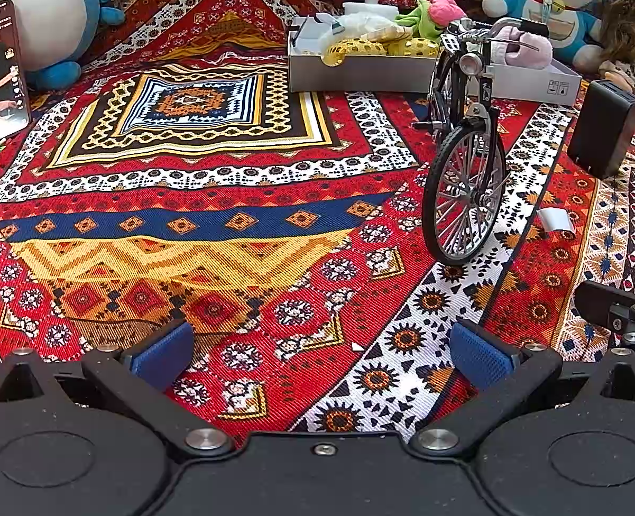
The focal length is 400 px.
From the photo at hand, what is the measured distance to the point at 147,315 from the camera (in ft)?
0.521

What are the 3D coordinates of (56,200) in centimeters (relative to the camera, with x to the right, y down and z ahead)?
(-17.3, -3.5, 21.8)

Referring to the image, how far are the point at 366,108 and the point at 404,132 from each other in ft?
0.151

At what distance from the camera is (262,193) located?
21.8cm

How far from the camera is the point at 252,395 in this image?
13.5cm

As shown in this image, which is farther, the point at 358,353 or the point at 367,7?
the point at 367,7

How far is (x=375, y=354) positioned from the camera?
0.148 meters

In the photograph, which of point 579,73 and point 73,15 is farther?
point 579,73

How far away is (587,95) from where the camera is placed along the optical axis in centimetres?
22.0

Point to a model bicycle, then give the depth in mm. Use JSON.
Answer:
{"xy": [467, 160], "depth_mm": 158}

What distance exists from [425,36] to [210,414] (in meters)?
0.372

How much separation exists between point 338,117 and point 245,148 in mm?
80

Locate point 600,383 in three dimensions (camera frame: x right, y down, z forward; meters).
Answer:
(0.063, 0.029, 0.068)

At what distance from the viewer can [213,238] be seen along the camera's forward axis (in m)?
0.193

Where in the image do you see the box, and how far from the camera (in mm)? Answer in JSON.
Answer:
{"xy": [358, 70], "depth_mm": 309}

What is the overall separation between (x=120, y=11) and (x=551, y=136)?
558 mm

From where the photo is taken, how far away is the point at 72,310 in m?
0.159

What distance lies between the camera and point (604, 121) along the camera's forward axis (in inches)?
8.49

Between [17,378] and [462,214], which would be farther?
[462,214]
